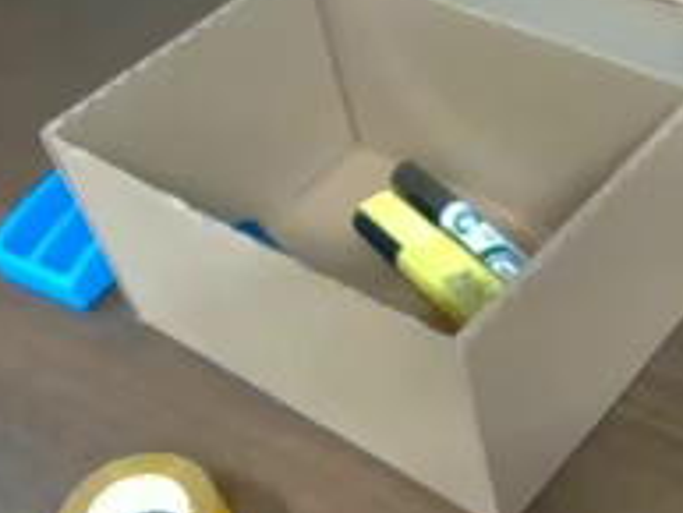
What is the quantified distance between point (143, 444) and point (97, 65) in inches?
10.38

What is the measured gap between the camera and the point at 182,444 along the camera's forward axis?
45.7 cm

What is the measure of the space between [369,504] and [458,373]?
10.1cm

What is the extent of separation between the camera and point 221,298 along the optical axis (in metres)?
0.427

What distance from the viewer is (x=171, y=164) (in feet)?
1.577

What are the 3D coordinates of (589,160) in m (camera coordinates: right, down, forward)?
(0.098, -0.038, 0.447)

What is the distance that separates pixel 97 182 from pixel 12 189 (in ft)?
0.596

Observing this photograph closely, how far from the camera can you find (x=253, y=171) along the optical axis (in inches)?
20.17

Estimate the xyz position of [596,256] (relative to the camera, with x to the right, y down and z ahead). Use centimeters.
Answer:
(8.2, 0.0, 36.4)

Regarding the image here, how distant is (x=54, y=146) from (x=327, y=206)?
136 millimetres

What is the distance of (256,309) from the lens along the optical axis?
41.2cm

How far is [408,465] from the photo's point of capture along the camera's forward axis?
1.352ft

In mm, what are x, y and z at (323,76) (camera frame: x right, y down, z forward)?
(-5, -78, 519)

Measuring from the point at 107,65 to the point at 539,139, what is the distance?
0.925ft

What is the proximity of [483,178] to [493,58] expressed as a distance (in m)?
0.070

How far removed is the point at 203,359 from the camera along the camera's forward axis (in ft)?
1.588

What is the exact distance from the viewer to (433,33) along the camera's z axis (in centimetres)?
46.6

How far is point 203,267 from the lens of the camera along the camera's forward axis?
41.5 centimetres
